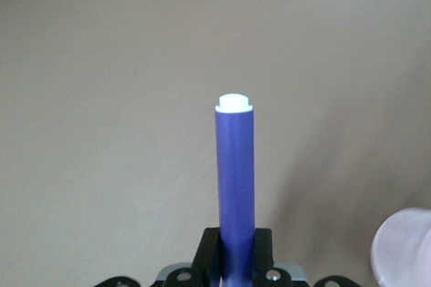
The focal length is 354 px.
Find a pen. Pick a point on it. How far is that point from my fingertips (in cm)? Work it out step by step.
Where the fingertips would meet: pixel (236, 249), depth ≈ 16.4 cm
Pen: pixel (236, 195), depth ≈ 13.8 cm
Ahead = object depth - fingertip depth = 13.8 - 16.4 = -2.6 cm
Right of the fingertips ≈ 0.2 cm
Down from the fingertips ≈ -3.1 cm
Straight-line distance = √(ahead² + right² + down²) = √((-2.6)² + 0.2² + (-3.1)²) = 4.1 cm
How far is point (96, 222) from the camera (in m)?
0.316
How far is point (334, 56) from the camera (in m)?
0.357
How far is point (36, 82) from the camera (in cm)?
34.2
